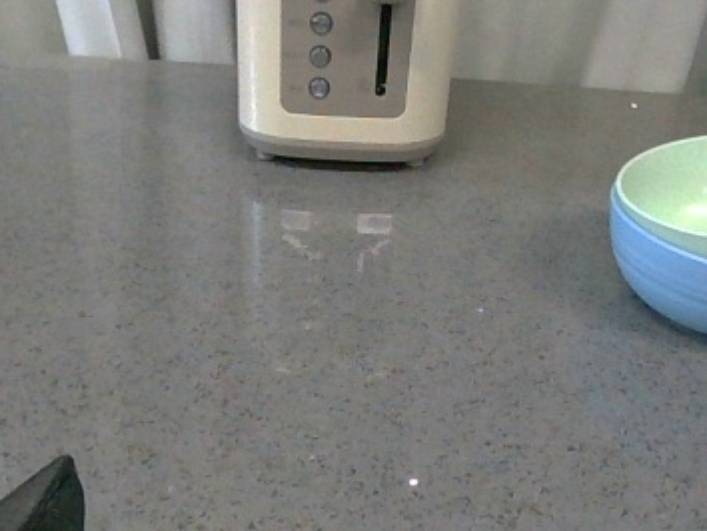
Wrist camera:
From the viewpoint of this photo, the spot at [56, 470] is 0.09 m away.
Along the camera's viewing axis, the spot at [642, 76] is 0.78 m out.
Looking at the spot at [274, 300] and the spot at [296, 56], the camera sits closer to the spot at [274, 300].
